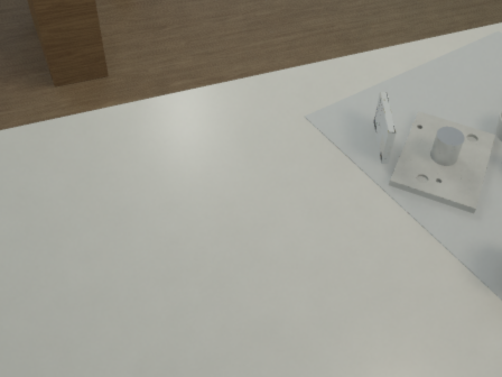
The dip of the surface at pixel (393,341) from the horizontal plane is 0°.
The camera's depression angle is 47°.
